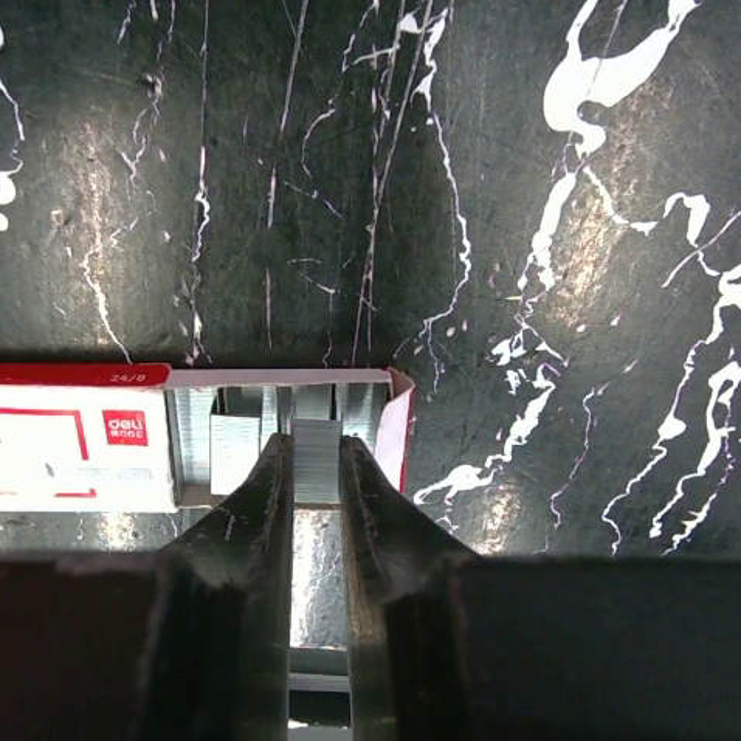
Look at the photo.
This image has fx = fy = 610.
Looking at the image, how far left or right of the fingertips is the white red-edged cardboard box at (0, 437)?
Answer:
left by 0.078 metres
